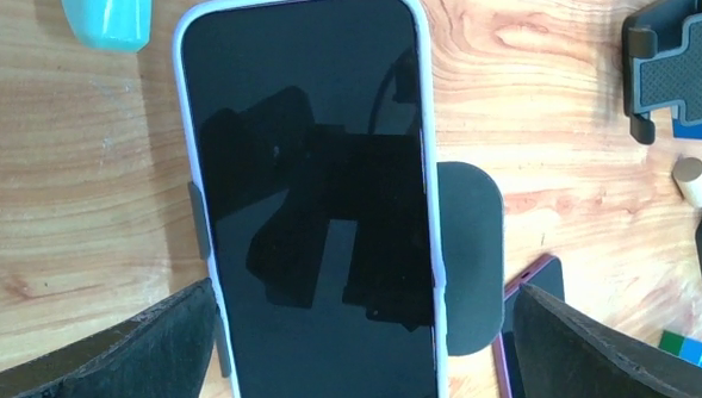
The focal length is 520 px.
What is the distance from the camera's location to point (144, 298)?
177 millimetres

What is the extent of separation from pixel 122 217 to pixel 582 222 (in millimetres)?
300

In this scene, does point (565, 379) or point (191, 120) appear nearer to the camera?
point (565, 379)

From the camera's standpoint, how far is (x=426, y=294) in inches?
6.28

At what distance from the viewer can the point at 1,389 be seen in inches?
2.89

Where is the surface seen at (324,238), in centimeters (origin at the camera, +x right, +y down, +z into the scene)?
(-0.8, 1.3, 16.0)

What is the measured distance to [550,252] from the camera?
33.5 cm

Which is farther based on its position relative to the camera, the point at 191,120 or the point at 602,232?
the point at 602,232

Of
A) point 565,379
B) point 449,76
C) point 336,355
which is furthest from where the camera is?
point 449,76

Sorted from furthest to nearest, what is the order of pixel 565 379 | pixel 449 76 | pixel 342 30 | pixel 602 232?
pixel 602 232
pixel 449 76
pixel 342 30
pixel 565 379

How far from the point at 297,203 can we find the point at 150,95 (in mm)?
60

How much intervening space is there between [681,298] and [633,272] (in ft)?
0.469

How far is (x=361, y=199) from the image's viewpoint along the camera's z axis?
0.510ft

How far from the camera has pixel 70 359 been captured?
0.088 meters

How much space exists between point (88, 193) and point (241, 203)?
0.048 m

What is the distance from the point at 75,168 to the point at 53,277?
0.112 feet

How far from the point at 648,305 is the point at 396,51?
0.434 m

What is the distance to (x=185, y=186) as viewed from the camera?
180 mm

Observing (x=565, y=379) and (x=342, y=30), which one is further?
(x=342, y=30)

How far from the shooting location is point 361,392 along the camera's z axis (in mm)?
170

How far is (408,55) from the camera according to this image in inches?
5.71

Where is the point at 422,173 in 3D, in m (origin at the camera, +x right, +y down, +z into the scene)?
(0.021, -0.007, 0.152)

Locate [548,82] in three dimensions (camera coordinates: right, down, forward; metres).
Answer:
(0.116, -0.068, 0.302)
